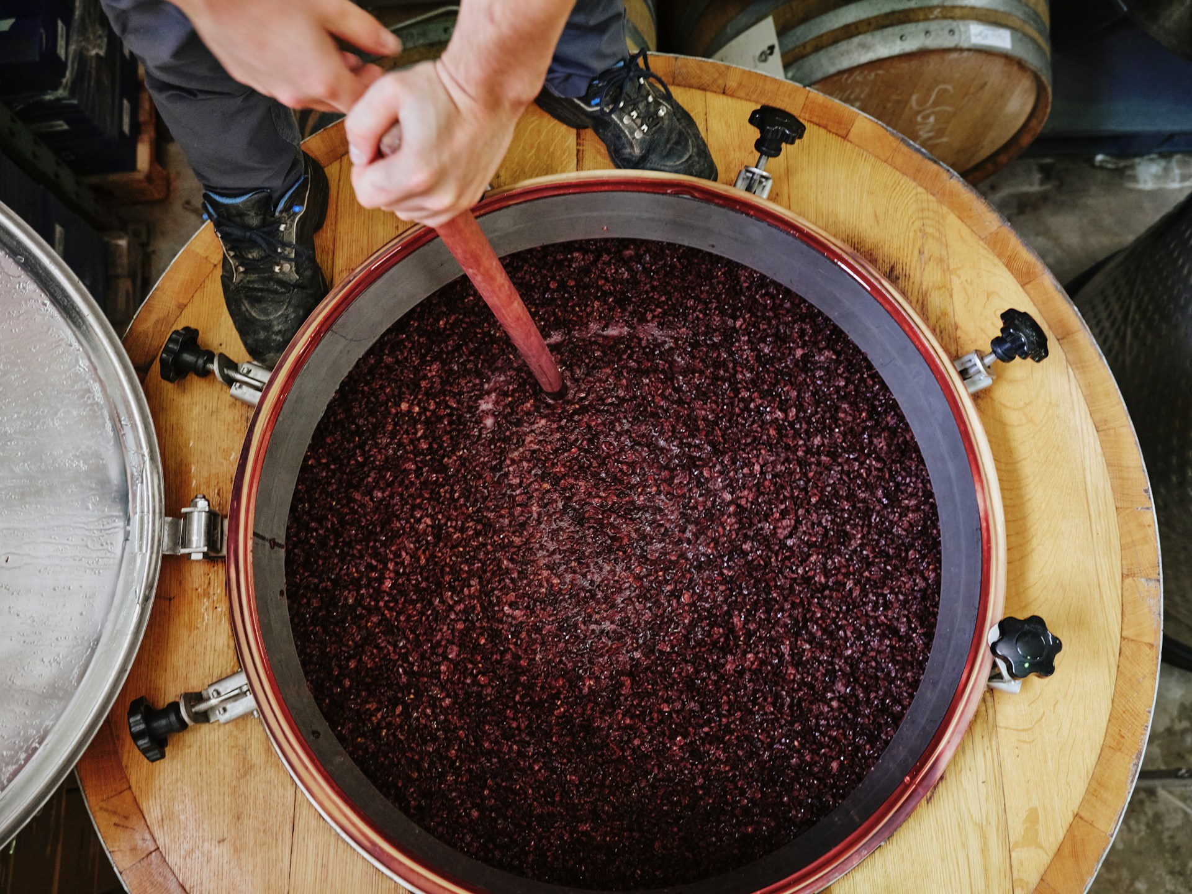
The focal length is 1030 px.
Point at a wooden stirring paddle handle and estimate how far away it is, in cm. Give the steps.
Position in the image: (492, 286)
Edges: (390, 129), (562, 396)
Size in pixels = √((562 − 390)² + (396 − 129)²) = 318 px
Physical size ≈ 36.8 cm
Depth = focal length × physical size / size in pixels = 1030 × 36.8 / 318 = 119.2 cm
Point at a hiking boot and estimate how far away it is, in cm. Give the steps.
Position in the image: (272, 260)
Edges: (262, 365), (303, 155)
Size in pixels = √((303 − 262)² + (365 − 155)²) = 214 px
Physical size ≈ 29.1 cm
Depth = focal length × physical size / size in pixels = 1030 × 29.1 / 214 = 140.1 cm
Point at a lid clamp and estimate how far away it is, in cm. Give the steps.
Position in the image: (189, 713)
Edges: (129, 734), (248, 690)
Size in pixels = √((248 − 129)² + (734 − 690)²) = 127 px
Physical size ≈ 15.4 cm
Depth = focal length × physical size / size in pixels = 1030 × 15.4 / 127 = 124.9 cm
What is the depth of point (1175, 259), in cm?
151.4
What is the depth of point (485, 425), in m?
1.617
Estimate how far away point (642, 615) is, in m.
1.585
